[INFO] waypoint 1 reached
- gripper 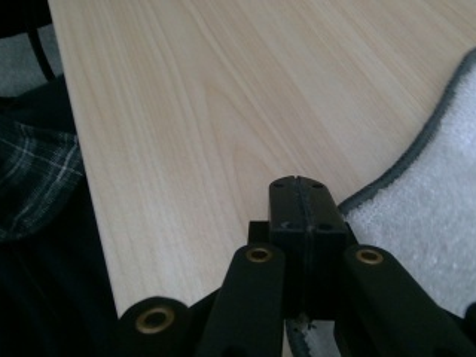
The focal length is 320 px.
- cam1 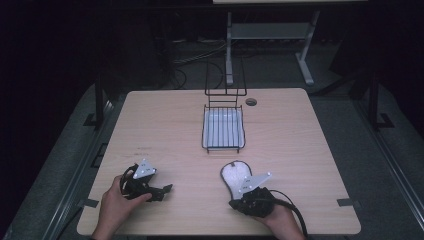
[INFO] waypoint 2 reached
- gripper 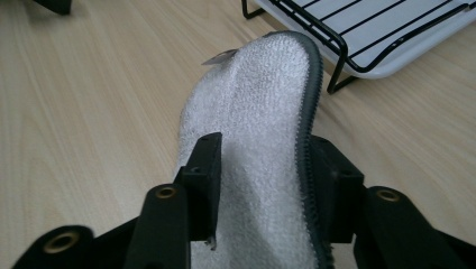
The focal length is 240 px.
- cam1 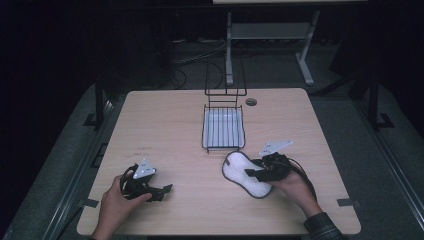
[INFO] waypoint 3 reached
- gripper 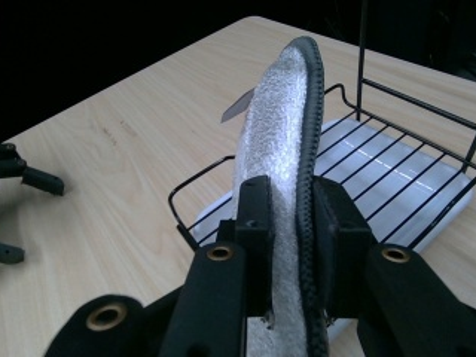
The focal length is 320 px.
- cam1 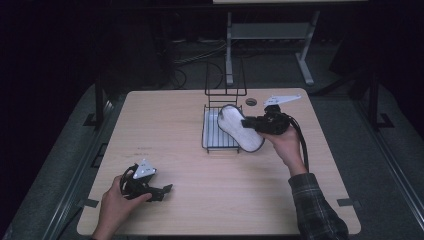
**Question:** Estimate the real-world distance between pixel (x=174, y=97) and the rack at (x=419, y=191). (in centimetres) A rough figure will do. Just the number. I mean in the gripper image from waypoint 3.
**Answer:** 34

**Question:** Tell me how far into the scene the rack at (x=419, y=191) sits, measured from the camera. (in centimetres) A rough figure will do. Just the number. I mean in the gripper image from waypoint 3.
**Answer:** 24

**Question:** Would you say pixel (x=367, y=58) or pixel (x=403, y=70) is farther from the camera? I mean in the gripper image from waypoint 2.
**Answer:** pixel (x=403, y=70)

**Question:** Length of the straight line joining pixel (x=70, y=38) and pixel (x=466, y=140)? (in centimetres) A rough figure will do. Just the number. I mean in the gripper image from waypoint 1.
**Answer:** 22

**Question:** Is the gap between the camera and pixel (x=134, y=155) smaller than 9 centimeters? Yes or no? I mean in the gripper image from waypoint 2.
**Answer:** No.

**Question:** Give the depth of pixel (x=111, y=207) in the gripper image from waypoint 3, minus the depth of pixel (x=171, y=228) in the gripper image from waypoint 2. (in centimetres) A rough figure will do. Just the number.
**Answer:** 28

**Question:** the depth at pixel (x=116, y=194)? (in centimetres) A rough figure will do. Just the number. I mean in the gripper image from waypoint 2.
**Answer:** 15

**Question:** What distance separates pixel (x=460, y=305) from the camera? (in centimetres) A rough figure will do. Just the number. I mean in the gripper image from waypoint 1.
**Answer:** 10

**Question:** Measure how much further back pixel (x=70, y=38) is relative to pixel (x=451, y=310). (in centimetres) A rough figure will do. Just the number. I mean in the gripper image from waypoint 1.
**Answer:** 11

